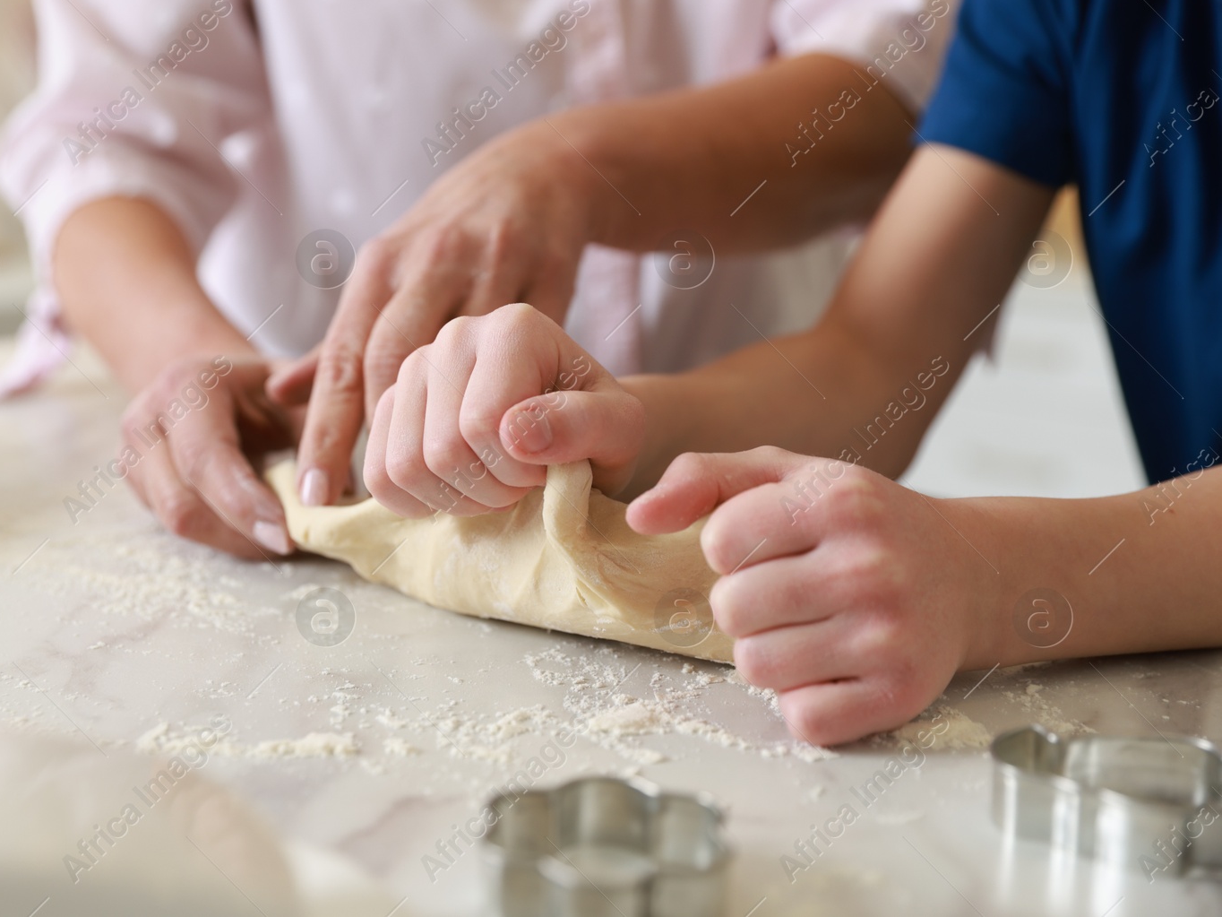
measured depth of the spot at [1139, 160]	0.901 m.
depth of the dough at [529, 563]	0.760 m.
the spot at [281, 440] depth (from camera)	0.951 m.
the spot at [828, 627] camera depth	0.660 m.
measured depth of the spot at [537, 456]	0.710 m.
